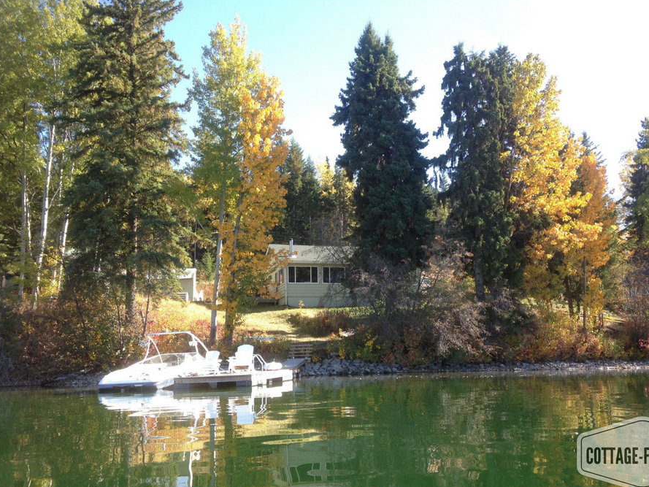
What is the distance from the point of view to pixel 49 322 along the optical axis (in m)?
21.1

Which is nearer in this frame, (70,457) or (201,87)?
(70,457)

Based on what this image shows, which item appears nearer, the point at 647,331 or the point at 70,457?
the point at 70,457

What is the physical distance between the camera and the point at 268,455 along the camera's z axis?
7833mm

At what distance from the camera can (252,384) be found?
1812cm

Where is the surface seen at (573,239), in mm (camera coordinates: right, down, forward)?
(11760, -175, 23112)

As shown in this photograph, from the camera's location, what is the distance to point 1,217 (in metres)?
30.1

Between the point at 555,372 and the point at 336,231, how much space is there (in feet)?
79.9

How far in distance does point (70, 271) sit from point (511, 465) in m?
18.5

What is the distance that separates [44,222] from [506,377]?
2071 centimetres

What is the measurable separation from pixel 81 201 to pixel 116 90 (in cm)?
489

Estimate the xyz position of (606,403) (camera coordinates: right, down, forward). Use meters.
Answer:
(7.03, 3.99, 12.20)

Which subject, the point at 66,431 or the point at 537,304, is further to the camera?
the point at 537,304

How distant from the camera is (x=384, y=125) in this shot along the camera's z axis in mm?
25706

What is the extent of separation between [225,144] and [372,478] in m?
18.1

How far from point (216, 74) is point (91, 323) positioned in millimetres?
12376

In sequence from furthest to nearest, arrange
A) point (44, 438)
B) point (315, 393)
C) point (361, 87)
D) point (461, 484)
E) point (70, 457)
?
point (361, 87) → point (315, 393) → point (44, 438) → point (70, 457) → point (461, 484)

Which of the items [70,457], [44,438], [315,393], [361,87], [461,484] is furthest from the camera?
[361,87]

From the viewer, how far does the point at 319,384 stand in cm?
1843

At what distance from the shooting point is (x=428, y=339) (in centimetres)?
2284

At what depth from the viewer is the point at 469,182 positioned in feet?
77.2

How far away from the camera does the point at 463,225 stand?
78.8 ft

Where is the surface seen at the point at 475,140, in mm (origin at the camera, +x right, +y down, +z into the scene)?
(7352, -5006, 23878)
